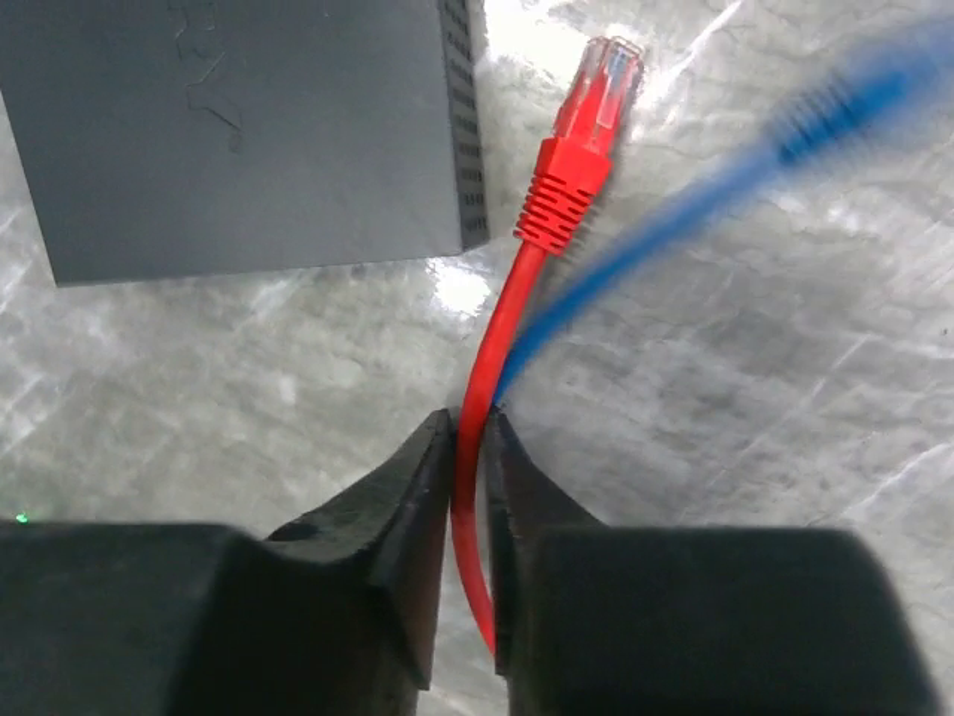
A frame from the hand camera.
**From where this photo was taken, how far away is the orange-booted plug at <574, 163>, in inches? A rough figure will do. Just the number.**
5

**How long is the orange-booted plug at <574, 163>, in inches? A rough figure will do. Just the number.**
2

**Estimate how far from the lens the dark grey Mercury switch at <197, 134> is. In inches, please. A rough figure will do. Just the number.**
5

